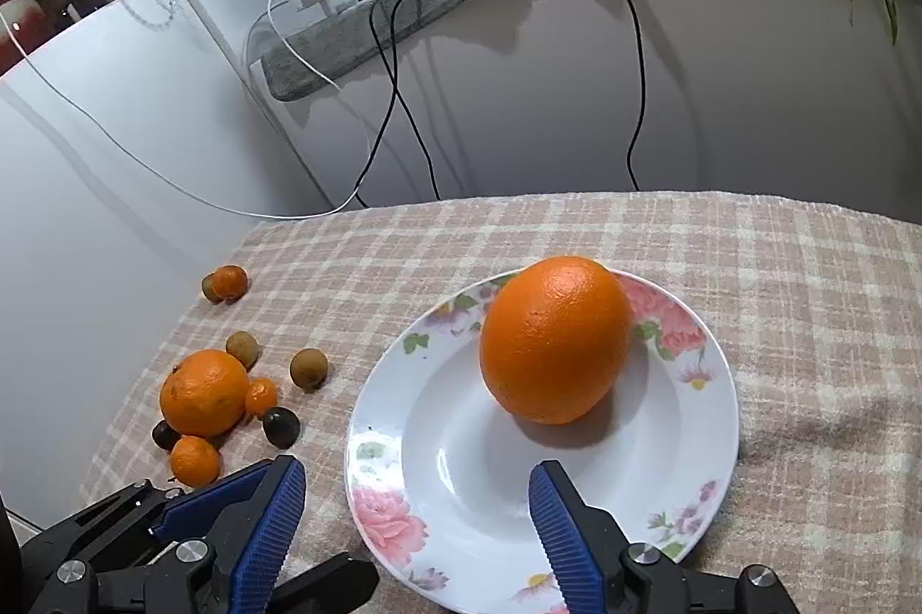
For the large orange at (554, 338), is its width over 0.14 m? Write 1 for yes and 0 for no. 0
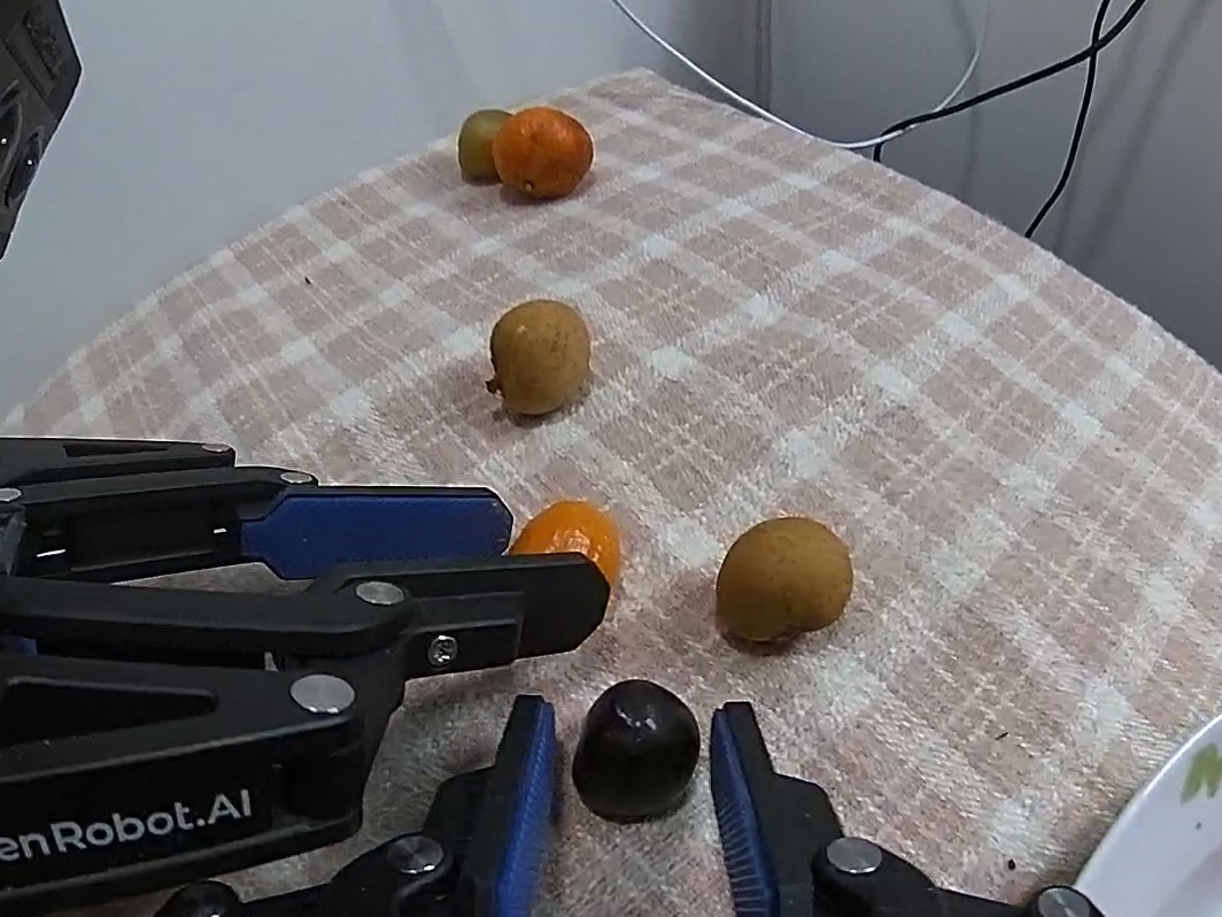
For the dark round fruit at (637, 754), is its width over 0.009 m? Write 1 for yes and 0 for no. 1
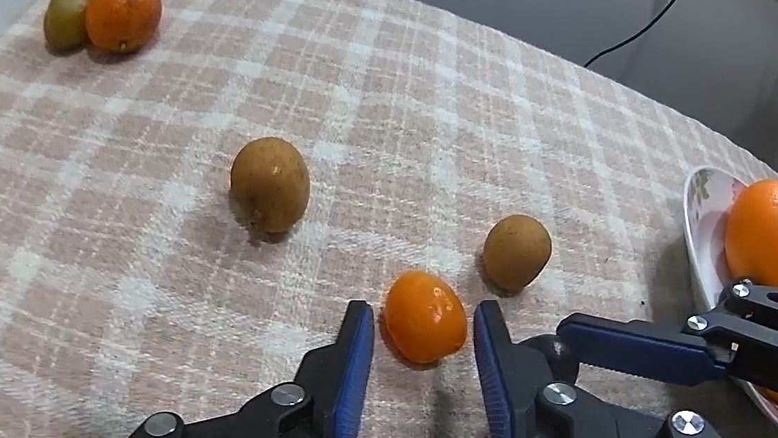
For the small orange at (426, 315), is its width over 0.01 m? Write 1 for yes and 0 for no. 1
